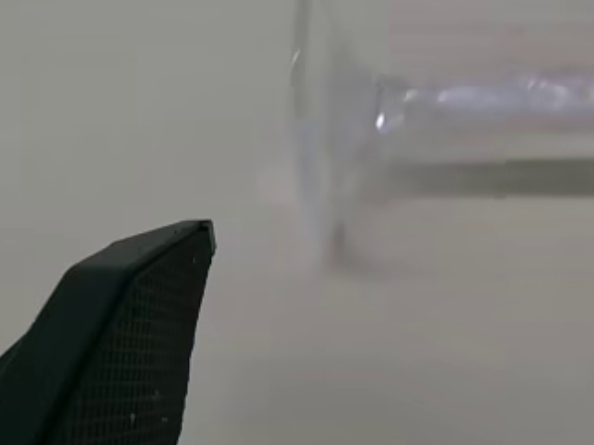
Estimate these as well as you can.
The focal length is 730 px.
Q1. does pixel <120, 304> exceed 10 cm in distance from the camera
A1. no

Q2. Using depth, how far is pixel <30, 353> from pixel <79, 409>?
A2. about 0.7 cm

Q3. Give me the direct distance from pixel <148, 422> to pixel <120, 377>.
A3. about 0.9 cm

Q4. In this picture, how far from the camera is pixel <148, 422>?
A4. about 8.0 cm

Q5. Tell me which of pixel <79, 409> and pixel <155, 239> is more distant from the lens.
A5. pixel <155, 239>

Q6. Could you estimate how far pixel <30, 353> is from the camera?
A6. about 6.9 cm

Q7. How far is pixel <151, 438> from pixel <155, 239>?
A7. about 2.3 cm

